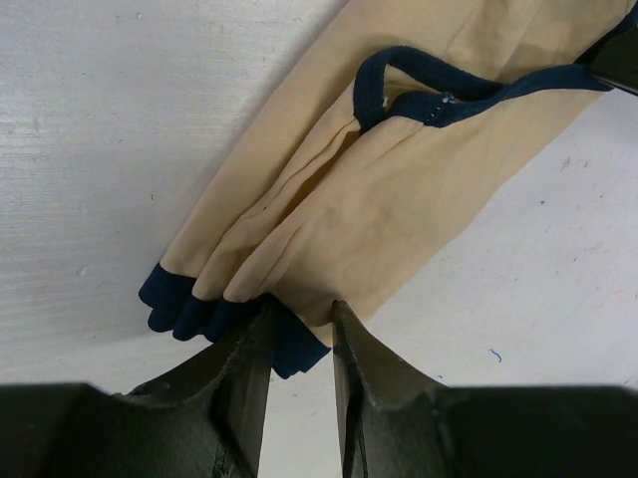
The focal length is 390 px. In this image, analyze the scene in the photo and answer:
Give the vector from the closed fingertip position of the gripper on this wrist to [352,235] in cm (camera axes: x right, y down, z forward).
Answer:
(1.8, -2.7, -0.7)

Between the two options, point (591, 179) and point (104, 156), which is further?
point (591, 179)

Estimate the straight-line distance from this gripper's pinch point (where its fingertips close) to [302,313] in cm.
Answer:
0.4

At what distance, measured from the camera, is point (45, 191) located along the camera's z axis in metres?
0.10

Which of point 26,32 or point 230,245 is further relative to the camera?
point 230,245

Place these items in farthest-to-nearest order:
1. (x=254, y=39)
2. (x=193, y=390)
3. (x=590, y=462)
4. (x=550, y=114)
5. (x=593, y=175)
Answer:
(x=593, y=175), (x=550, y=114), (x=254, y=39), (x=193, y=390), (x=590, y=462)

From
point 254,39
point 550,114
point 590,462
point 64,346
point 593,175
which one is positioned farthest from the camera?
point 593,175

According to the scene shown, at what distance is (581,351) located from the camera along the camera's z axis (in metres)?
0.30

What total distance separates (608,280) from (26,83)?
12.48 inches

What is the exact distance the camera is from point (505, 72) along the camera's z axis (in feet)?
0.43

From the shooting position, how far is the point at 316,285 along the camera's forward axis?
5.76 inches

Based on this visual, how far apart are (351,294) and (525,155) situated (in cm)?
9.3

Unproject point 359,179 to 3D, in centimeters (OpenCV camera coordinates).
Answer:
(1.1, -2.1, 12.9)

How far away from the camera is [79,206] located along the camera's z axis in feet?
0.36

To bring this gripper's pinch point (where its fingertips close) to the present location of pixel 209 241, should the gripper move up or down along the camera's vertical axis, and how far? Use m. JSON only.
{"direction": "up", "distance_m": 0.025}

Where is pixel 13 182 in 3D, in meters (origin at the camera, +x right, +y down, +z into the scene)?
(-0.082, -0.016, 0.101)

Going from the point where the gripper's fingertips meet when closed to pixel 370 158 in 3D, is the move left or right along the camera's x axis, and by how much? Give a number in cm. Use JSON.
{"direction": "right", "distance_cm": 2.3}

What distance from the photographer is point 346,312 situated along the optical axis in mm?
130

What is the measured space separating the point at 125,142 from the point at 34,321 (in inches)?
2.63

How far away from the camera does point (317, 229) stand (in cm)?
13.3

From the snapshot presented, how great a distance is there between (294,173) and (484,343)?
0.592ft

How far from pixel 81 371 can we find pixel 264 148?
10.5cm

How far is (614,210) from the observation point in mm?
217

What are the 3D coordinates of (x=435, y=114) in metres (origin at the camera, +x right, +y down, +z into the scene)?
(0.034, -0.040, 0.121)

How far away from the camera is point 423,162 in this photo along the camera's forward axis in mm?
136

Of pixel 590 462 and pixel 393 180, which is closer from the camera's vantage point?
pixel 590 462

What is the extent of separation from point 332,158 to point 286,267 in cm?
4.0
